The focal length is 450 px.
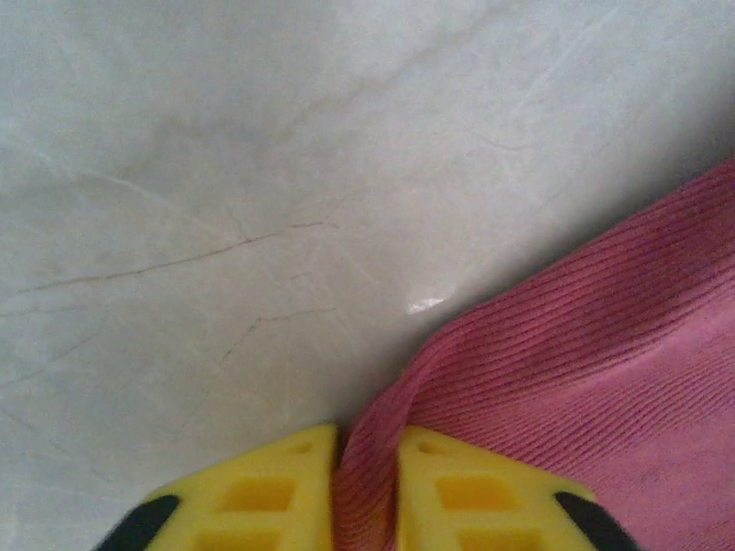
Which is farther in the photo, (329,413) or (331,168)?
(329,413)

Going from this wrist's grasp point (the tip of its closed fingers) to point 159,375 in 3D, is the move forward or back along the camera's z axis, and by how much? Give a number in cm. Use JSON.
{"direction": "back", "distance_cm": 1.9}

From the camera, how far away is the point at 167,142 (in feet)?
0.19

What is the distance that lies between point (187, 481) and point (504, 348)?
2.21 inches

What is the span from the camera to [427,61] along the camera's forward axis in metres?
0.06

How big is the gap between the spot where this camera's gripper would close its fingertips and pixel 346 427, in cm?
0.6

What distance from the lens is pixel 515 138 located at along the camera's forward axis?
0.07 meters

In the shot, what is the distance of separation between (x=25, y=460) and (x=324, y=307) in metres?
0.06

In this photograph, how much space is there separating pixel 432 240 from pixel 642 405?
0.203 ft

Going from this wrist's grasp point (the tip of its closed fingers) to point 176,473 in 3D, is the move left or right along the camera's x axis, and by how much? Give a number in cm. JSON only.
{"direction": "left", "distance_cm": 3.6}

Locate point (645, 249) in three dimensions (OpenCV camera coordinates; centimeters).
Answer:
(5.0, -0.5, 7.8)

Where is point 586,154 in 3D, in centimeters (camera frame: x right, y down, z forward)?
(3.8, -2.1, 7.6)

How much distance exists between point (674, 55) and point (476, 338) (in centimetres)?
5.6

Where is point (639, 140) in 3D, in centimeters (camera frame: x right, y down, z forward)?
(4.8, -2.4, 7.7)

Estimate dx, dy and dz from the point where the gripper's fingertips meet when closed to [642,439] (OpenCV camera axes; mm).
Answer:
(63, 1, 8)

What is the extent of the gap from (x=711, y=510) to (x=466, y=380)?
0.370 feet

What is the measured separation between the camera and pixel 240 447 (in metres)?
0.09

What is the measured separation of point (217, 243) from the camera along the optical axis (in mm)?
66

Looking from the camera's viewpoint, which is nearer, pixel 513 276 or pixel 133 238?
pixel 133 238

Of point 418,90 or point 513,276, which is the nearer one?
point 418,90

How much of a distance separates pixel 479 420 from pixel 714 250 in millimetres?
49

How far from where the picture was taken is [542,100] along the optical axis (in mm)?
69

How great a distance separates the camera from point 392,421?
0.08 meters

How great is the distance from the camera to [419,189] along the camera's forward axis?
0.07m

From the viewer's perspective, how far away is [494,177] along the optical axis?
0.07 metres
